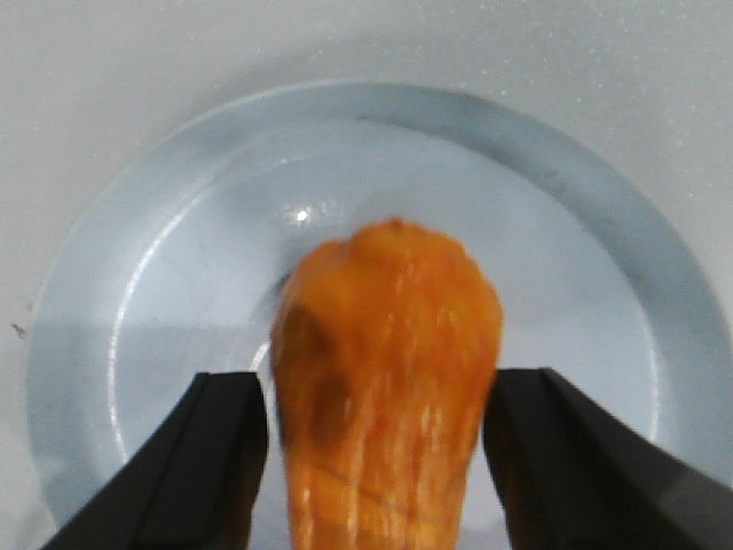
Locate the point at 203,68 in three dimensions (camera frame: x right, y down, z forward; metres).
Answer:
(-0.040, -0.049, 0.144)

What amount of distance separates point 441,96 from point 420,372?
0.073 metres

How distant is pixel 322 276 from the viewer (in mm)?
112

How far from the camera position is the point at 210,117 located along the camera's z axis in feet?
0.460

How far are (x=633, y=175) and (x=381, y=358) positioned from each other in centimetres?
8.5

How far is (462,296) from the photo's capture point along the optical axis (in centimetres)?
10.6

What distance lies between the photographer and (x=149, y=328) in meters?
0.157

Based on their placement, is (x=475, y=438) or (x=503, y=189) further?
(x=503, y=189)

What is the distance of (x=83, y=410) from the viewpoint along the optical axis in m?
0.156

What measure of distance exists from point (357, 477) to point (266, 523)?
0.085m

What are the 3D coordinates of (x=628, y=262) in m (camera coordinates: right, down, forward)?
(0.068, 0.000, 0.146)

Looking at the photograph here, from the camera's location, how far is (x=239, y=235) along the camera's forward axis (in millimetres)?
152

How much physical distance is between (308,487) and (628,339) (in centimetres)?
9.4

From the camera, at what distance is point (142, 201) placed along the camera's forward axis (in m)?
0.145

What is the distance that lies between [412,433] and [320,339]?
0.94 inches

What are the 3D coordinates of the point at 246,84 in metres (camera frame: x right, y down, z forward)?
(-0.029, -0.045, 0.144)

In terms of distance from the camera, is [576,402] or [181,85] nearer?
[576,402]

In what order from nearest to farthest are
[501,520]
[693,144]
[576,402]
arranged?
[576,402]
[693,144]
[501,520]

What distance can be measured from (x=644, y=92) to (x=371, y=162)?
68 millimetres

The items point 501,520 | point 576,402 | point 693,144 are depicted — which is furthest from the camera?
point 501,520

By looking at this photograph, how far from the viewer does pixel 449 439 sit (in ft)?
0.337

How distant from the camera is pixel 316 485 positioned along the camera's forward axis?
0.105 m

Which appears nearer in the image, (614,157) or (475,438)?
(475,438)
